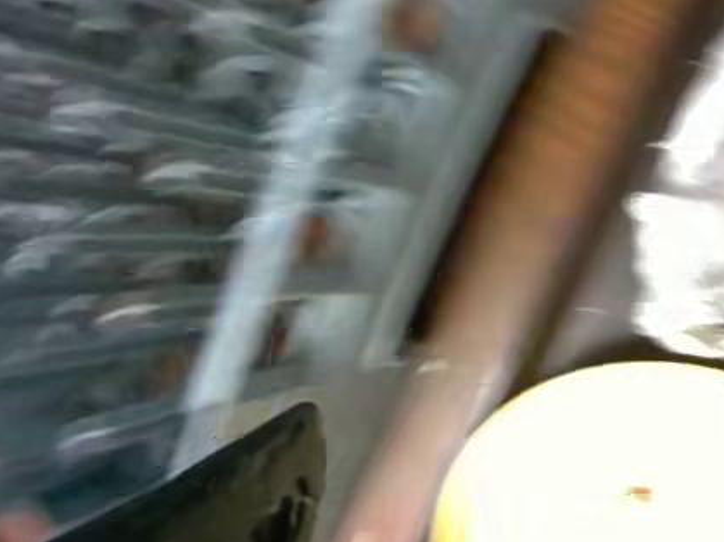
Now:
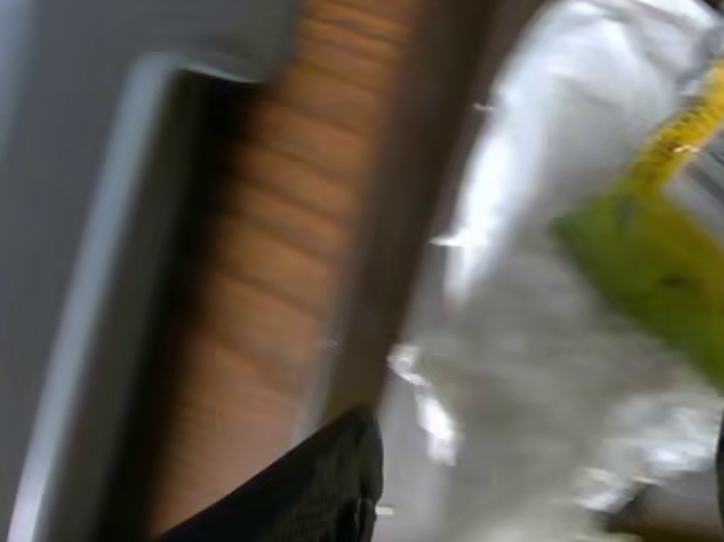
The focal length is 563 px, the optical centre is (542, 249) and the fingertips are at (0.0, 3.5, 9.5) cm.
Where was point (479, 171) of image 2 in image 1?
[697, 104]
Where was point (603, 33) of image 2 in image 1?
out of view
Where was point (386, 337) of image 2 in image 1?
[613, 198]
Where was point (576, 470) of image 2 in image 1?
out of view
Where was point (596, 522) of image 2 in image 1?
out of view
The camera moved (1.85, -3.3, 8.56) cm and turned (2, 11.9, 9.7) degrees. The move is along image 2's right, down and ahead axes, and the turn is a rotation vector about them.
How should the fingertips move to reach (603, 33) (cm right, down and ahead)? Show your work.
Same point in image 1: out of view, so can't triangulate
Depth: about 11.9 cm
Right of the camera = (x - centre x) * depth / focal length = (603 - 542) * 11.9 / 563 = 1.3 cm
Down from the camera = (y - centre y) * depth / focal length = (33 - 249) * 11.9 / 563 = -4.6 cm
From the fingertips = (right, down, depth) - fingertips = (1.3, -4.6, 11.9) - (0.0, 3.5, 9.5) = (1.3, -8.1, 2.4) cm
Between the fingers? no
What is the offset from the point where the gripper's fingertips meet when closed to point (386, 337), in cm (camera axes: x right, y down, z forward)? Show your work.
Same point in image 1: (613, 198)
Lens distortion: small
With the camera's turn undone = (613, 198) rotated by (-2, -11.9, -9.7) degrees = (488, 217)
Disparity in y = 217 - 337 = -120 px
Pixels from centre = 217 - 249 = -32 px
Depth = (focal length * move down - pixels from centre * move ahead) / disparity = (563 * (-3.3) - (-32) * 8.56) / (-120) = (-1857.9 - (-273.92)) / (-120) = -1583.98 / (-120) = 13.2 cm
Right of the camera = (x - centre x) * depth / focal length = (386 - 542) * 13.2 / 563 = -3.7 cm
Down from the camera = (y - centre y) * depth / focal length = (337 - 249) * 13.2 / 563 = 2.1 cm
From the fingertips = (right, down, depth) - fingertips = (-3.7, 2.1, 13.2) - (0.0, 3.5, 9.5) = (-3.7, -1.4, 3.7) cm
Between the fingers? no
